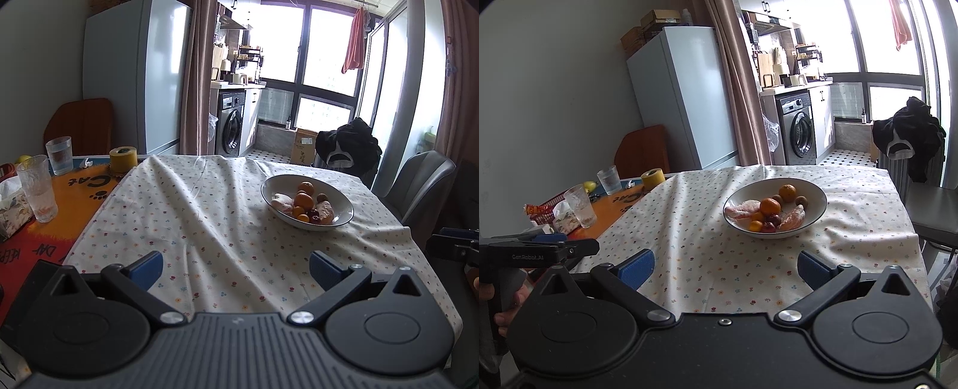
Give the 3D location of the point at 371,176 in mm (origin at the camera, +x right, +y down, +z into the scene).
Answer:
(898, -155, 1290)

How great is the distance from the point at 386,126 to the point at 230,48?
2.19 m

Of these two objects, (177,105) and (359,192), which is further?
(177,105)

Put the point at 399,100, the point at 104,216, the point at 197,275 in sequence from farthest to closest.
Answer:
the point at 399,100 > the point at 104,216 > the point at 197,275

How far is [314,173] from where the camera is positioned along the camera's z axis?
664 mm

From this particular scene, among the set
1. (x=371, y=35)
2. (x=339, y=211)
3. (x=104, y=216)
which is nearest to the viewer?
(x=104, y=216)

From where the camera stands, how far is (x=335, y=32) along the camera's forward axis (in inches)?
78.51

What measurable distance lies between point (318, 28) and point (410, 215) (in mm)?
2547

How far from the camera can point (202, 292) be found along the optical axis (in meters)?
0.27

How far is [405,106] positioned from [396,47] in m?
0.73

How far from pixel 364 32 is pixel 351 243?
2276mm

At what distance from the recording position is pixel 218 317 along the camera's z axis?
0.192ft

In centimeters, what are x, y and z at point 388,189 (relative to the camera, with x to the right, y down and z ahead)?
(102.1, -7.1, 125.0)

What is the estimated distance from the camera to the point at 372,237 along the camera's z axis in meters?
0.41

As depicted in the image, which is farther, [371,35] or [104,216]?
[371,35]

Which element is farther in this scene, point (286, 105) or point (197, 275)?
point (286, 105)

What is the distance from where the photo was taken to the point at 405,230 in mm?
416

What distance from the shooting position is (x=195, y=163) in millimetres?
627

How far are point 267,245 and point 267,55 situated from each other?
2980 mm

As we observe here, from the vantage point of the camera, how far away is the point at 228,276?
29.9cm

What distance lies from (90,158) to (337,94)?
2814mm

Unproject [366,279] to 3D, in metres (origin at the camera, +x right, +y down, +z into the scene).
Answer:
(0.054, 0.034, 0.078)

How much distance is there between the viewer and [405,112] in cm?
101.2
